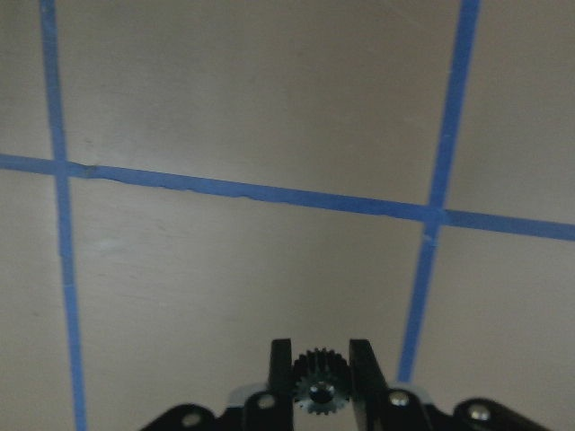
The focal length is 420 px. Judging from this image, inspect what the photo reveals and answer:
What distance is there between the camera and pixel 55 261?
29.4cm

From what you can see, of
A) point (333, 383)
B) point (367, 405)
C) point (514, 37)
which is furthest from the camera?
point (514, 37)

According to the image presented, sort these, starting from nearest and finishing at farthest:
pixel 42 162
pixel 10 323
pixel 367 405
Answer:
1. pixel 367 405
2. pixel 42 162
3. pixel 10 323

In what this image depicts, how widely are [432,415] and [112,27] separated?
0.26 meters

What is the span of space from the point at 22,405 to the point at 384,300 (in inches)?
11.92

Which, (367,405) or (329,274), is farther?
(329,274)

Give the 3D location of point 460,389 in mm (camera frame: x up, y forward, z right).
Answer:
(-118, 284, 116)

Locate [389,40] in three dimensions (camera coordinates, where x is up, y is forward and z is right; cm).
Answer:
(9.6, 22.9, 5.5)

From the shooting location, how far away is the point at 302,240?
10.54 inches

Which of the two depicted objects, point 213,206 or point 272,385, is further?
point 213,206

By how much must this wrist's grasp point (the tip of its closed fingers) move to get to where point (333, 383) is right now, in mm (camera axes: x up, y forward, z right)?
(0, -16, 4)

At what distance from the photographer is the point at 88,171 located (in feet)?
0.89

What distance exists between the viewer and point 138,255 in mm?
285

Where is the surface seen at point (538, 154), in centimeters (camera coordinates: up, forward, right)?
(3.4, 23.7, 14.1)

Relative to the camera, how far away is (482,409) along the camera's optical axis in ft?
0.34

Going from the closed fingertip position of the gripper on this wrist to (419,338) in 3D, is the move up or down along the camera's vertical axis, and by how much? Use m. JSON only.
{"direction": "down", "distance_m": 0.024}

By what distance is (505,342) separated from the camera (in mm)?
270

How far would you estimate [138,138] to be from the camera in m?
0.26

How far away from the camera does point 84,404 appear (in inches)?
12.91

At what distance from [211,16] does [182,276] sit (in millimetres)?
164

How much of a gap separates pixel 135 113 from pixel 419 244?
0.19 metres

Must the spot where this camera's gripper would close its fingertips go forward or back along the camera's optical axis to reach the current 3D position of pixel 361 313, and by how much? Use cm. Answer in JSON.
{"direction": "forward", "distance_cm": 11.7}

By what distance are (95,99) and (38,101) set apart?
3.9 cm

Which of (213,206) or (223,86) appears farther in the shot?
(213,206)

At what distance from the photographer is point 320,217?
10.33 inches

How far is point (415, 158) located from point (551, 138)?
0.244 feet

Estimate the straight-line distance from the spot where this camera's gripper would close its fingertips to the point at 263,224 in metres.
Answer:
0.12
